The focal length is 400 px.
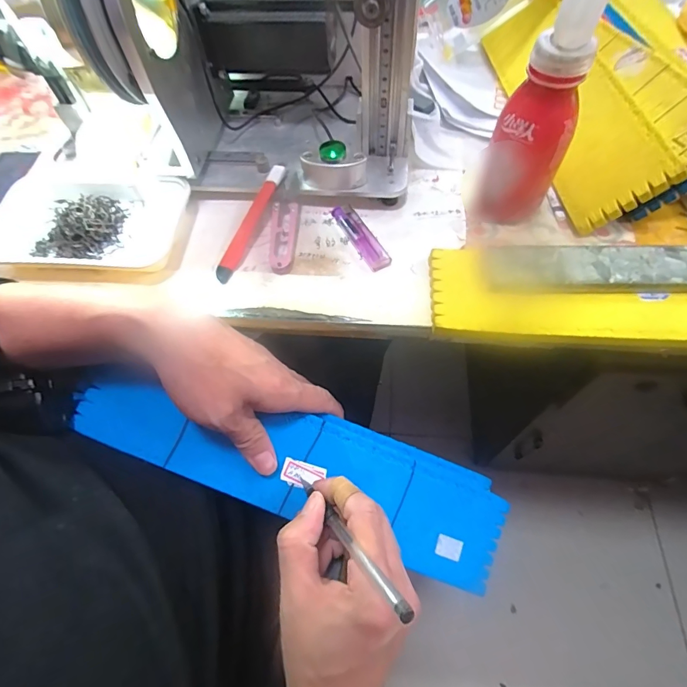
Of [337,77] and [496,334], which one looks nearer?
[496,334]

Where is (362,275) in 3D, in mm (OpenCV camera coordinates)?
(16, -57, 337)

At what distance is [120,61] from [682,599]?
112.3cm

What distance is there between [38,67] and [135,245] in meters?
0.16

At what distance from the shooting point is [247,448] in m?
0.30

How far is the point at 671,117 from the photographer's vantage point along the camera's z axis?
31.4 cm

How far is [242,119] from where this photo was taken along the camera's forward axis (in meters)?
0.42

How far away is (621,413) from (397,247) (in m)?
0.40

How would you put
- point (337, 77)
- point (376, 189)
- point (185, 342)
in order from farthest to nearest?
point (337, 77), point (376, 189), point (185, 342)

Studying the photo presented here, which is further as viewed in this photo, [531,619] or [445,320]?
[531,619]

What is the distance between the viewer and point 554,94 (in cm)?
27.0

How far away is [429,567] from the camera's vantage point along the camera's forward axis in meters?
0.31

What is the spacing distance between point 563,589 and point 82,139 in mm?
1055

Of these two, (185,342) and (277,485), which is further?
(277,485)

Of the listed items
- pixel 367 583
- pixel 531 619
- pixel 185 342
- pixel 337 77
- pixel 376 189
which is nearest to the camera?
pixel 367 583

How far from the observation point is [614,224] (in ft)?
1.15

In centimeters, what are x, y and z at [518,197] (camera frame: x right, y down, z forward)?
(15.0, -12.5, 34.4)

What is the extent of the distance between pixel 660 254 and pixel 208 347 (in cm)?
34.1

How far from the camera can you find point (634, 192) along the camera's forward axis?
31.0cm

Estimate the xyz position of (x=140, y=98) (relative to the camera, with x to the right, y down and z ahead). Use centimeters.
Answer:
(-15.5, -18.7, 30.6)

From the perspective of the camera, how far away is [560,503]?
86.2cm

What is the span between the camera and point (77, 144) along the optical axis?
40.7cm

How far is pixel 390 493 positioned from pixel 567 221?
0.916 ft
